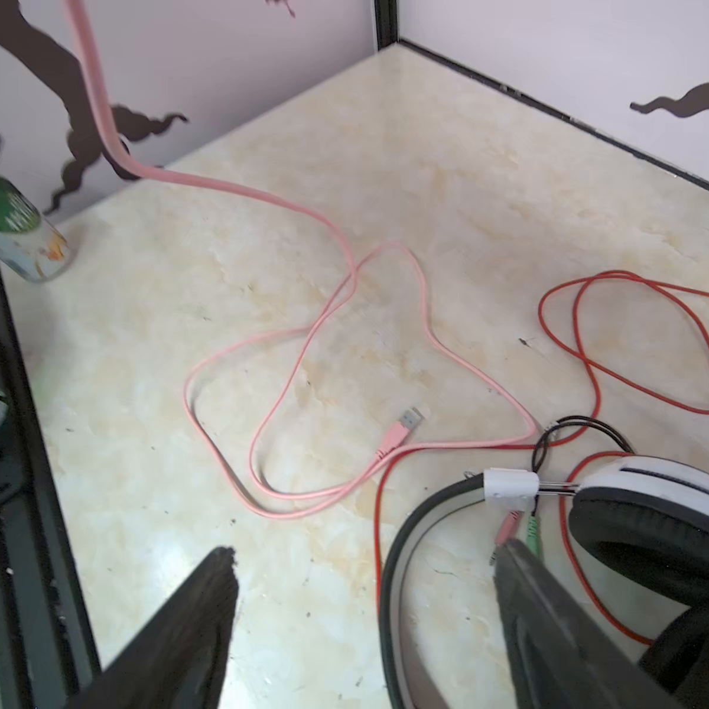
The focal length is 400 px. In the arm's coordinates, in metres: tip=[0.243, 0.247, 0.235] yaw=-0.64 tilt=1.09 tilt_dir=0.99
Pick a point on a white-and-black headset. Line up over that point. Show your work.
White-and-black headset: at (674, 522)
Spot straight below the gripper: (392, 608)
Gap right in the image ≈ 0.148 m
Gap up in the image ≈ 0.030 m
Image right, in the arm's axes = (cos(yaw), sin(yaw)) = (cos(-0.64), sin(-0.64)) = (0.802, -0.597)
Image up, in the arm's axes = (-sin(yaw), cos(yaw)) = (0.597, 0.802)
Move = gap right × image right + gap up × image up = 0.148 × (0.802, -0.597) + 0.030 × (0.597, 0.802) = (0.137, -0.064) m
New position = tip + move = (0.243, 0.247) + (0.137, -0.064) = (0.380, 0.183) m
Length of the move = √(0.137² + (-0.064)²) = 0.151 m
Lined up to begin with (within 0.02 m)? 0.151 ≥ 0.02, so no
